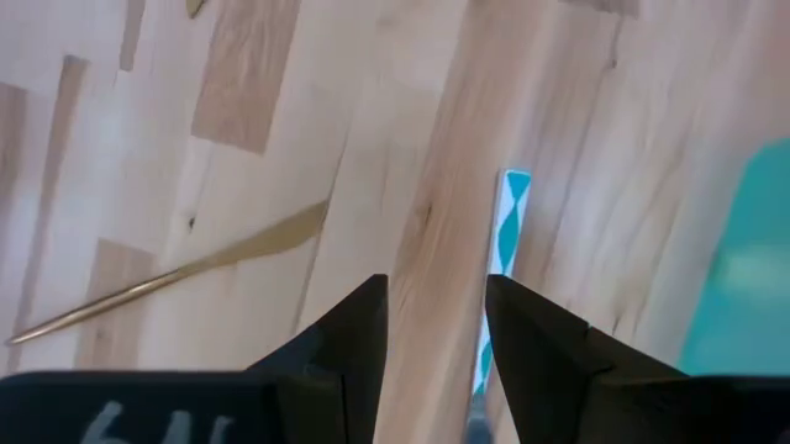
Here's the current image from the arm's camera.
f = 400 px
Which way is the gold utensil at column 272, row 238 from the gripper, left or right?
left

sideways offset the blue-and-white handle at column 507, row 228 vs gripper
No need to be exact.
5 cm to the right

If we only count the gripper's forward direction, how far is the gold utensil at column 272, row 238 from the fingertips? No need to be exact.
approx. 12 cm

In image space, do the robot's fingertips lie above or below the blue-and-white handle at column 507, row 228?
below

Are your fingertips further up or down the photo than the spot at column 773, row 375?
up

